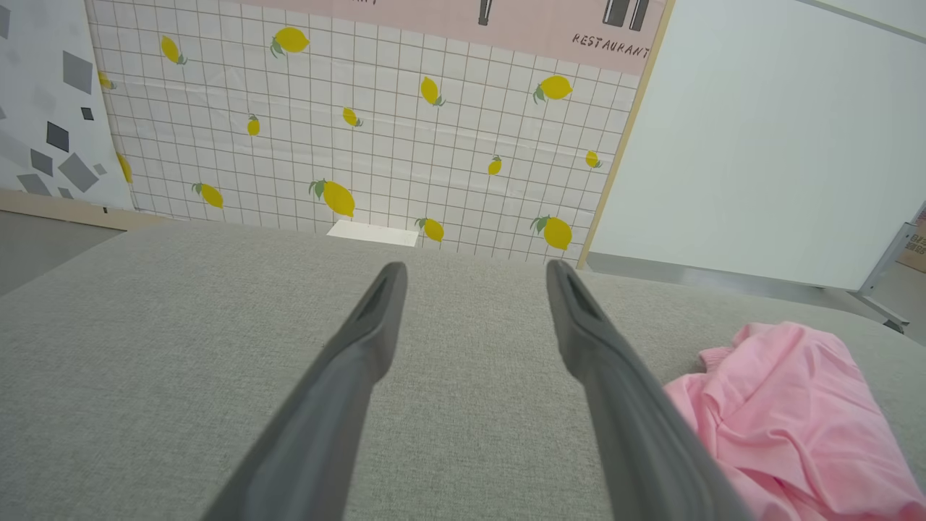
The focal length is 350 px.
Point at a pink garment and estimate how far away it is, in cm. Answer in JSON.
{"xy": [779, 409], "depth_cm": 20.6}
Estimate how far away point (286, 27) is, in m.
0.738
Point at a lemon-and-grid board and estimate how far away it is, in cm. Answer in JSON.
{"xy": [300, 120], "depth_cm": 82.9}
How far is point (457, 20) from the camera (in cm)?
73.1
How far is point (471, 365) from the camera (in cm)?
26.9
